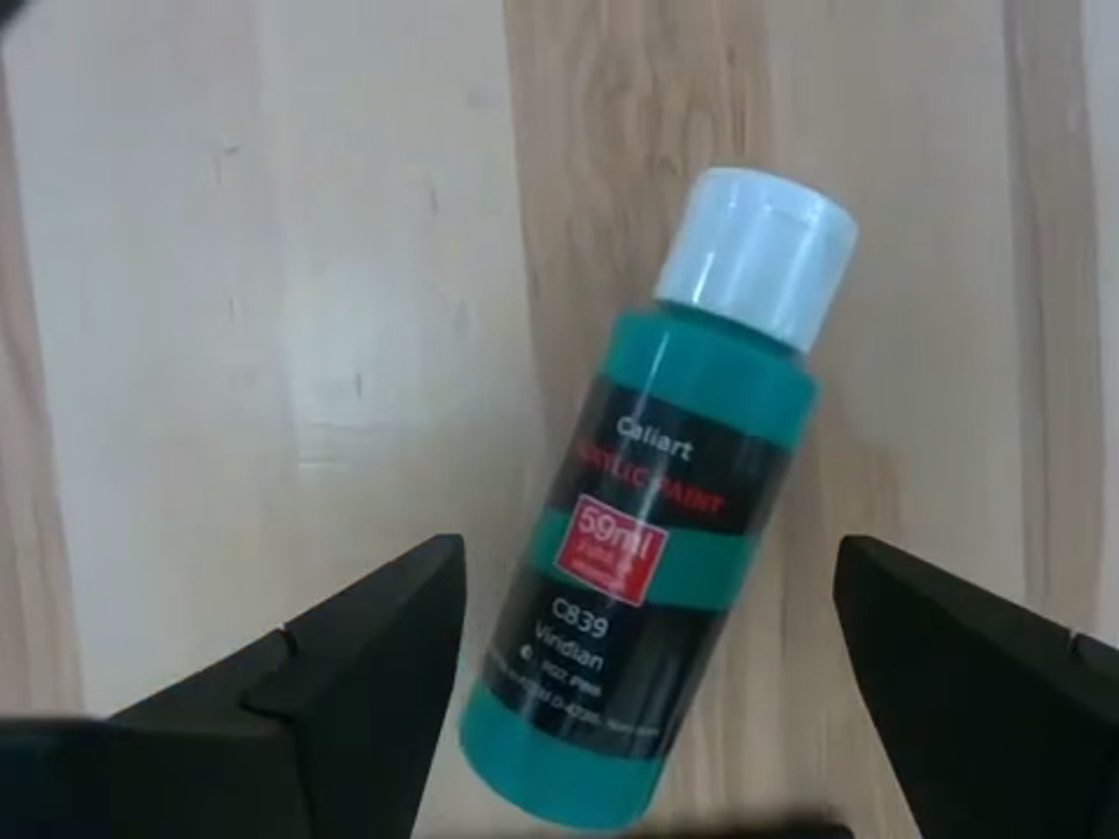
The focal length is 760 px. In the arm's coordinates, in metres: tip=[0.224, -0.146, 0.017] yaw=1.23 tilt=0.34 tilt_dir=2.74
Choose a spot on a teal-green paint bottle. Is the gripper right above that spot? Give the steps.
Teal-green paint bottle: pixel (642, 560)
Where the gripper would land: (669, 558)
Error right in the picture ~ -0.004 m
Error up in the picture ~ 0.001 m
Picture right, in the arm's axes = (cos(yaw), sin(yaw)) = (cos(1.23), sin(1.23)) = (0.334, 0.942)
Picture up, in the arm's axes = (-sin(yaw), cos(yaw)) = (-0.942, 0.334)
Move = error right * picture right + error up * picture up = -0.004 * (0.334, 0.942) + 0.001 * (-0.942, 0.334) = (-0.002, -0.003) m
Target = tip + move = (0.224, -0.146) + (-0.002, -0.003) = (0.222, -0.149) m
Distance to move = sqrt((-0.002)**2 + (-0.003)**2) = 0.004 m
Lined up (within 0.02 m)? 0.004 < 0.02, so yes
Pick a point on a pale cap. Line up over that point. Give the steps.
Pale cap: pixel (765, 245)
Where the gripper would land: (669, 558)
Error right in the picture ~ 0.014 m
Error up in the picture ~ 0.044 m
Picture right, in the arm's axes = (cos(yaw), sin(yaw)) = (cos(1.23), sin(1.23)) = (0.334, 0.942)
Picture up, in the arm's axes = (-sin(yaw), cos(yaw)) = (-0.942, 0.334)
Move = error right * picture right + error up * picture up = 0.014 * (0.334, 0.942) + 0.044 * (-0.942, 0.334) = (-0.037, 0.028) m
Target = tip + move = (0.224, -0.146) + (-0.037, 0.028) = (0.187, -0.118) m
Distance to move = sqrt((-0.037)**2 + 0.028**2) = 0.046 m
Already lined up (within 0.02 m)? 0.046 >= 0.02, so no
